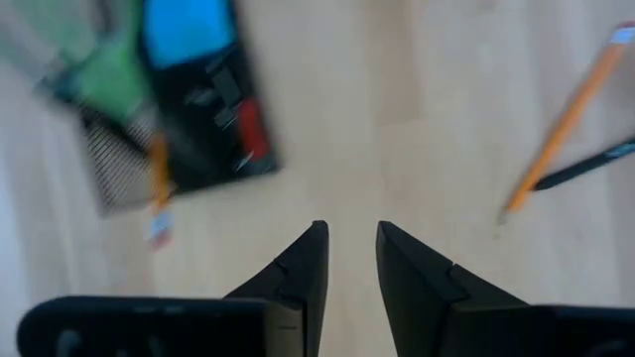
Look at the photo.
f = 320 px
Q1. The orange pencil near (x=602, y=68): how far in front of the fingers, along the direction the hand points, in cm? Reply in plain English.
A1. In the gripper's forward direction, the gap from the tips to the orange pencil near (x=602, y=68) measures 19.4 centimetres.

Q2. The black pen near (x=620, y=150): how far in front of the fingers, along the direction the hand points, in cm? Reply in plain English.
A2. In the gripper's forward direction, the gap from the tips to the black pen near (x=620, y=150) measures 17.2 centimetres.

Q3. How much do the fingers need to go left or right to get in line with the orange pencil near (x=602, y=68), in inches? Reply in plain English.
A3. In the left-right direction, the orange pencil near (x=602, y=68) is displaced from the claw by 9.1 inches to the right.

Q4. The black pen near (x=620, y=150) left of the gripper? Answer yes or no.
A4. No

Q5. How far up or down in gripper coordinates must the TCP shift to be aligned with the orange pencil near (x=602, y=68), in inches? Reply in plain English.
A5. The TCP, moving up or down in the tool frame to center on the orange pencil near (x=602, y=68), needs to go 2.1 inches up.

